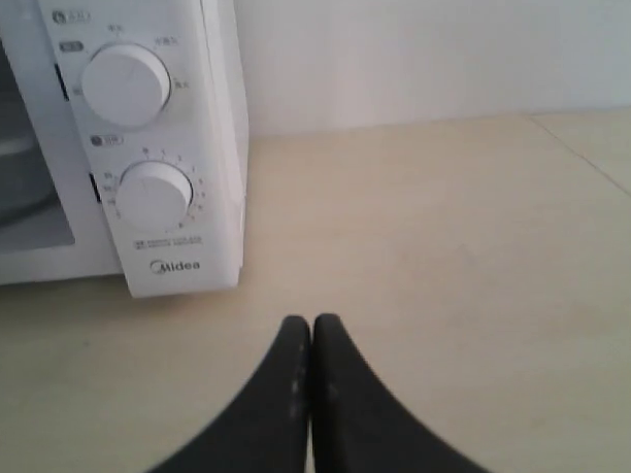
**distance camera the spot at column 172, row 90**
295 millimeters

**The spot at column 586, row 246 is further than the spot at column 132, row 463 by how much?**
144 millimeters

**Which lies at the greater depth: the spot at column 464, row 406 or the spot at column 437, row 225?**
The spot at column 437, row 225

